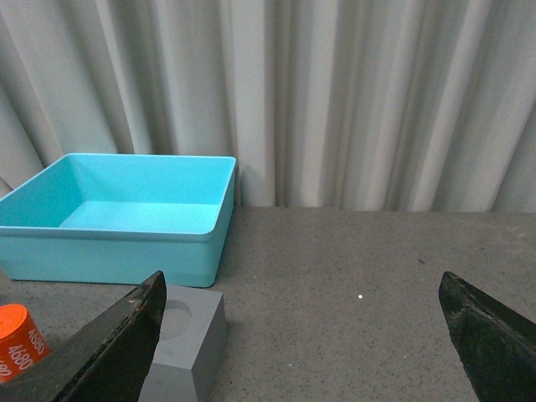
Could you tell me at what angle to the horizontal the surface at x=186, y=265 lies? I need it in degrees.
About 85°

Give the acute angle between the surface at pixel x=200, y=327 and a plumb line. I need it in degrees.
About 89°

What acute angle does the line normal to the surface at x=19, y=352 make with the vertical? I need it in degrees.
About 89°

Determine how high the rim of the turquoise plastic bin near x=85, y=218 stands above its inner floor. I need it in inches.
About 3.8 inches

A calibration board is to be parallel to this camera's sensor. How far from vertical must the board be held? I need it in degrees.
About 30°

